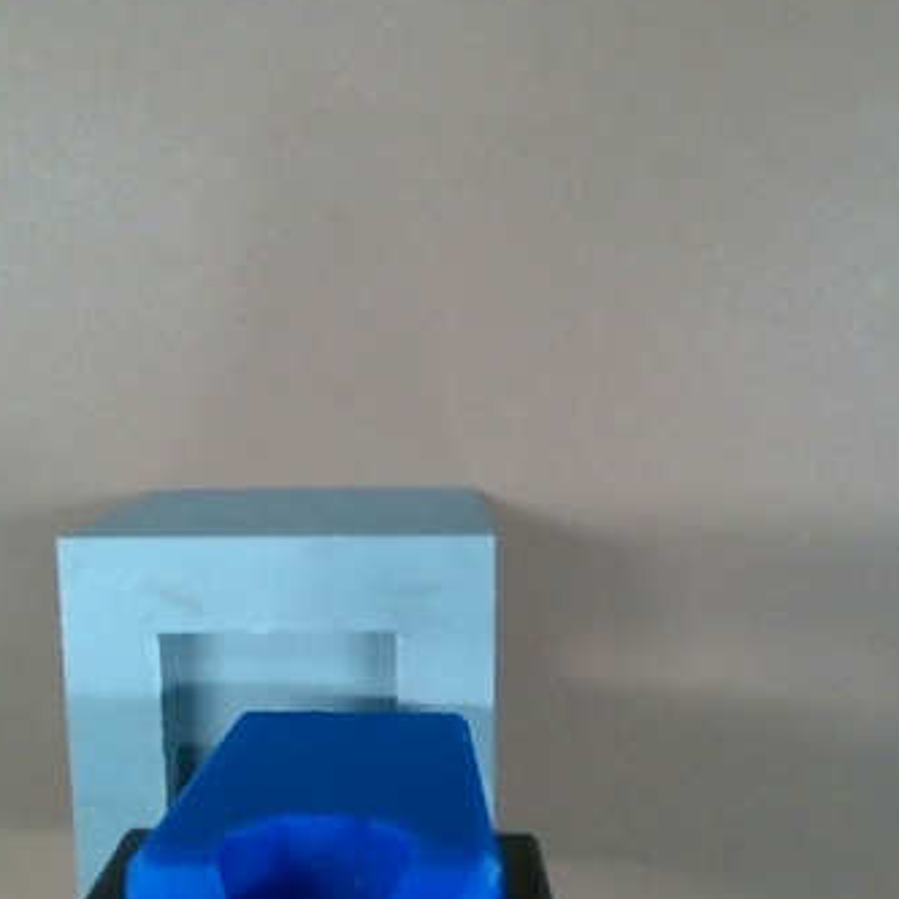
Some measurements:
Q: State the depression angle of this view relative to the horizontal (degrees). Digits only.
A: 85
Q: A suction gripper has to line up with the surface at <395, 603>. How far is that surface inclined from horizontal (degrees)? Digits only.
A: 1
